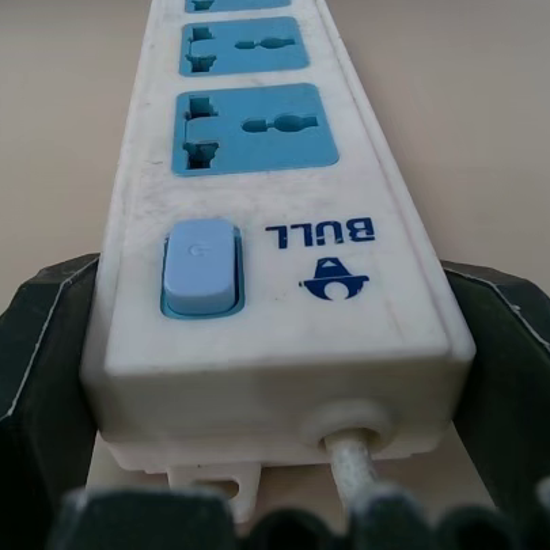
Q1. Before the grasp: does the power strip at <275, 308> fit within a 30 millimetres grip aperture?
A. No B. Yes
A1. A

